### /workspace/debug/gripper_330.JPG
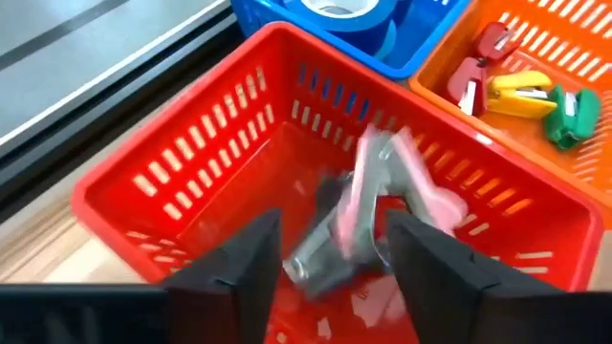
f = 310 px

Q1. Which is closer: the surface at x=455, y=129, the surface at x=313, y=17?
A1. The surface at x=455, y=129

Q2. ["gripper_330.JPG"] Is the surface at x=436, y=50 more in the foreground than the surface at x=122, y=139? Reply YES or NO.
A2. YES

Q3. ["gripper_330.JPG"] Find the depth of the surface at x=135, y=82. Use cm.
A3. 16.9 centimetres

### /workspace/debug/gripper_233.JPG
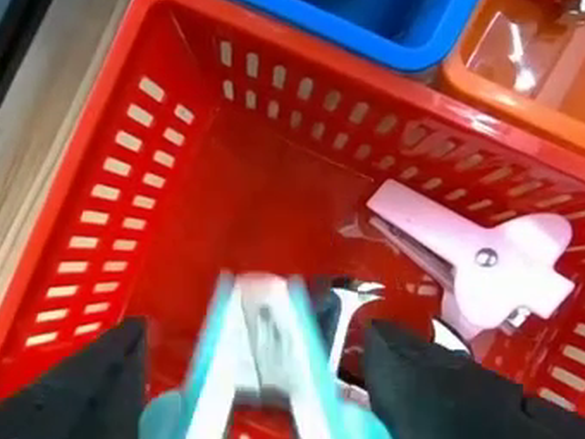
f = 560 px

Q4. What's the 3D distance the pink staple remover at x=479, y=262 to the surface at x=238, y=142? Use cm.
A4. 7.8 centimetres

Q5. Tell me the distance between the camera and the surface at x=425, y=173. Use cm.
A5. 15.3 centimetres

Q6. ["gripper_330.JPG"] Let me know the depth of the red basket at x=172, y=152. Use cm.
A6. 12.2 centimetres

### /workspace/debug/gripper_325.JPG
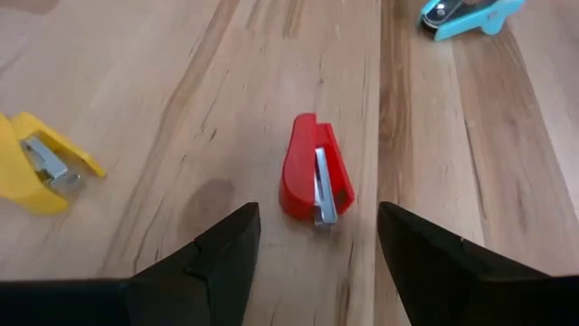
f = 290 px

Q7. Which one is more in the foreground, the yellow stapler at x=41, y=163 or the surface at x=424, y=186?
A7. The yellow stapler at x=41, y=163

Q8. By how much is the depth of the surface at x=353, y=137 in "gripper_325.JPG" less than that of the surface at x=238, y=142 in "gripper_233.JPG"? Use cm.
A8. 4.0 centimetres

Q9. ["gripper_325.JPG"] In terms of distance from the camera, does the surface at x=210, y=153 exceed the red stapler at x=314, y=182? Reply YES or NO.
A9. YES

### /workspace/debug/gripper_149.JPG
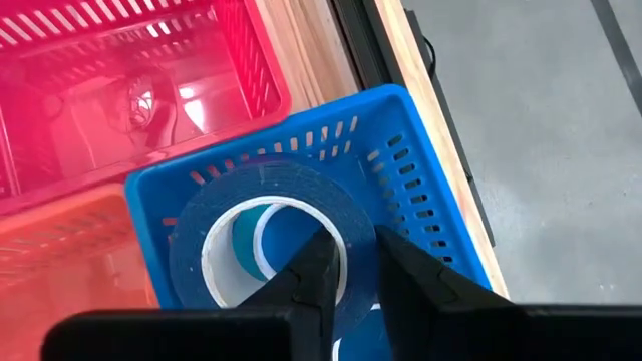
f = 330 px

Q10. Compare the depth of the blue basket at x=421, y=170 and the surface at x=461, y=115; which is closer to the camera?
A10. The blue basket at x=421, y=170

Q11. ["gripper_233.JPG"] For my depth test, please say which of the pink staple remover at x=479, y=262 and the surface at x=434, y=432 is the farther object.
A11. The pink staple remover at x=479, y=262

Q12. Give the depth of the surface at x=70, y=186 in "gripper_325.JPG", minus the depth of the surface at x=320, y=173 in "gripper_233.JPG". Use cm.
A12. -6.7 centimetres

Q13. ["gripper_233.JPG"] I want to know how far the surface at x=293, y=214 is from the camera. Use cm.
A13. 17.4 centimetres

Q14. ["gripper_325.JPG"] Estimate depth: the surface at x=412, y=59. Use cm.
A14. 16.5 centimetres

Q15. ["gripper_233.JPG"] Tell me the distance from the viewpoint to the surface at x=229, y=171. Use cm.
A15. 17.4 centimetres

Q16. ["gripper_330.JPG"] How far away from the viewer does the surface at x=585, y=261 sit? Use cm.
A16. 10.2 centimetres

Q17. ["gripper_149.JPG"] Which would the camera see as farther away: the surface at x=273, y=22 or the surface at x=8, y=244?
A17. The surface at x=273, y=22

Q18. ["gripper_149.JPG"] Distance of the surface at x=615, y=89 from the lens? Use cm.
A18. 118.2 centimetres

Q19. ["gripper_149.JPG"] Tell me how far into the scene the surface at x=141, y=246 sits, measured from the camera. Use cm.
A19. 11.1 centimetres

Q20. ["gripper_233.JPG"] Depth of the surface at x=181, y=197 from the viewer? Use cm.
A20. 17.4 centimetres

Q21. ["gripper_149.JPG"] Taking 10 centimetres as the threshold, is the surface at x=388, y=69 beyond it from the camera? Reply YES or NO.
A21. YES

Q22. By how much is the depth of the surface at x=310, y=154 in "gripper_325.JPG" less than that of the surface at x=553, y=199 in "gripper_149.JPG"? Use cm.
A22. 97.8 centimetres

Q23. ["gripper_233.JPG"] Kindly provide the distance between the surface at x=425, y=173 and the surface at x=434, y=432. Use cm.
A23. 8.5 centimetres

